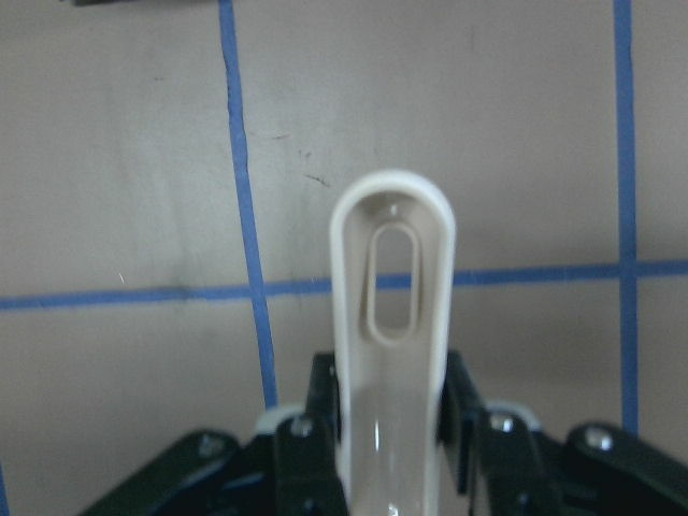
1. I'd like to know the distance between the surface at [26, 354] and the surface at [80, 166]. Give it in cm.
Roughly 16.0 cm.
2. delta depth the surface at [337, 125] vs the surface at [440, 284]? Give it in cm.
By about 14.9 cm.
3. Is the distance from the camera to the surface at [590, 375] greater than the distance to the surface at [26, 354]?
no
